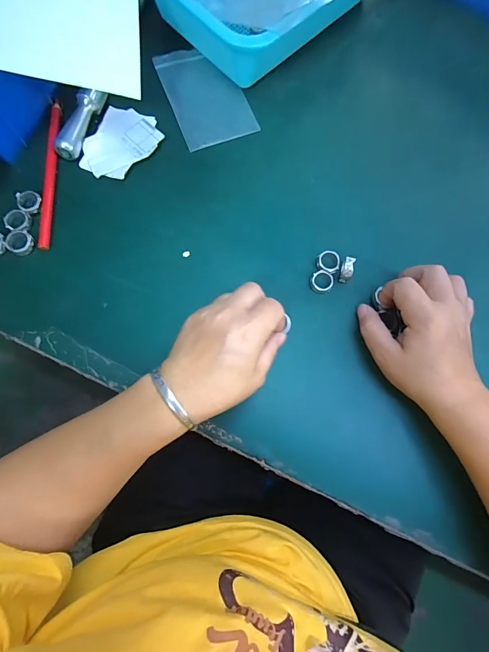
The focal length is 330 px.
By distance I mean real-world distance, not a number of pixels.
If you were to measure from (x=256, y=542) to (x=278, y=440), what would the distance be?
119 millimetres

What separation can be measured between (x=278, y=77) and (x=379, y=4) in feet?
0.54

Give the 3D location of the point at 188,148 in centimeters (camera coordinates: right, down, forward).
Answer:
(-5.8, -18.5, 34.4)

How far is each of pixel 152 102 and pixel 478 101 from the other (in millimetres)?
359

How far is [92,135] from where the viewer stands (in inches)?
13.29

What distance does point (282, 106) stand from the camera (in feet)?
1.18

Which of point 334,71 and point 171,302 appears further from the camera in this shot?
point 334,71

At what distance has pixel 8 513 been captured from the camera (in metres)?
0.21

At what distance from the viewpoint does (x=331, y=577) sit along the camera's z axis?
0.34 meters

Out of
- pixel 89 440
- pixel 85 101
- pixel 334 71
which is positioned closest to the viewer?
pixel 89 440

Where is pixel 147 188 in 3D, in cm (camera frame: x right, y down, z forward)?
(-9.7, -13.7, 33.2)

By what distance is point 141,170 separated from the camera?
33.4 cm

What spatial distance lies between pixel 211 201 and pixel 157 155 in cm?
7.4

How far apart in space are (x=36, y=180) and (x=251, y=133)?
22.1 cm

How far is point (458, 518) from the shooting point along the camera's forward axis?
11.20 inches

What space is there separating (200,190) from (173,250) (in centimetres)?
7.0

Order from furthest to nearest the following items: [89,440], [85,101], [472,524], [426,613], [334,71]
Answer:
1. [426,613]
2. [334,71]
3. [85,101]
4. [472,524]
5. [89,440]

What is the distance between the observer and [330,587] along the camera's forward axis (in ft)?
1.08

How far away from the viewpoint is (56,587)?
19.9cm

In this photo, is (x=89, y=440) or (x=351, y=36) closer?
(x=89, y=440)

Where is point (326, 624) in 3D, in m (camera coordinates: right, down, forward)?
(0.053, 0.192, 0.214)

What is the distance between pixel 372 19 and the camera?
1.271ft

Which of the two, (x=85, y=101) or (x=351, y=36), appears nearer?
(x=85, y=101)
